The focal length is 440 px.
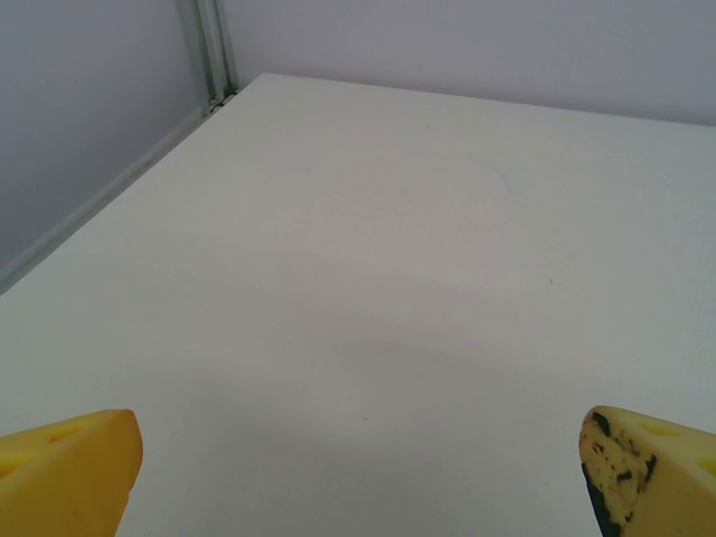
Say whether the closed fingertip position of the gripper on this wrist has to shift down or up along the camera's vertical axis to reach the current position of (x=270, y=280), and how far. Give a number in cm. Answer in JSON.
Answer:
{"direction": "up", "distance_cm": 2.8}

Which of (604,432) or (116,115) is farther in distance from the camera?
(116,115)

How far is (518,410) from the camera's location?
0.625ft

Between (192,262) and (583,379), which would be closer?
(583,379)

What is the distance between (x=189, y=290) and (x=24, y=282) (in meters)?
0.097

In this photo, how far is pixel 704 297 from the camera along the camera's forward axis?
0.777 ft

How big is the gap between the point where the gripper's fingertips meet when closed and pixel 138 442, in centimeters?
4.9

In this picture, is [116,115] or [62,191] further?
[116,115]

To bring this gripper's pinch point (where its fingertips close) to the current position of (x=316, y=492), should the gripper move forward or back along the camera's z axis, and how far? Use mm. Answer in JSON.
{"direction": "forward", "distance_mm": 73}

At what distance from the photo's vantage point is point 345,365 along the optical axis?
0.679 feet

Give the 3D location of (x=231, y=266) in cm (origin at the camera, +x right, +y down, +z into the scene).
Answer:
(-7.2, -0.1, 25.6)

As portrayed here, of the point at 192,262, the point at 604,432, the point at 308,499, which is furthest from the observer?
the point at 192,262

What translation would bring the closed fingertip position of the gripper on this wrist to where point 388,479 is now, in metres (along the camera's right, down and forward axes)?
(0.012, 0.047, 0.076)

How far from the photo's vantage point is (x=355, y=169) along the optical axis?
0.331m

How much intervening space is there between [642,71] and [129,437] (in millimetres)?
446

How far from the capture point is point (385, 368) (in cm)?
20.6

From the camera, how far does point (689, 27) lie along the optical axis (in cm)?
33.5

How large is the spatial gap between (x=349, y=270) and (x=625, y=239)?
6.88 inches

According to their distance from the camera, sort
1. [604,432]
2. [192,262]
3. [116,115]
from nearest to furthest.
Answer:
[604,432] → [192,262] → [116,115]

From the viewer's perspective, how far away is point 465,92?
0.424 meters

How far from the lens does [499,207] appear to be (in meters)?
0.296

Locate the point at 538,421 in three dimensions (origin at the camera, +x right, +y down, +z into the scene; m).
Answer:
(0.079, 0.065, 0.187)

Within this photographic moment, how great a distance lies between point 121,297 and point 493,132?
1.018 ft

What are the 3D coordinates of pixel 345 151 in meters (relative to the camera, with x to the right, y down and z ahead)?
(-0.007, -0.093, 0.351)

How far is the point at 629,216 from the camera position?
0.289 metres

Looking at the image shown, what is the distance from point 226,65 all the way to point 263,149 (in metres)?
0.187

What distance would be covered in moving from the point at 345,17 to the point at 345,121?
0.107 m
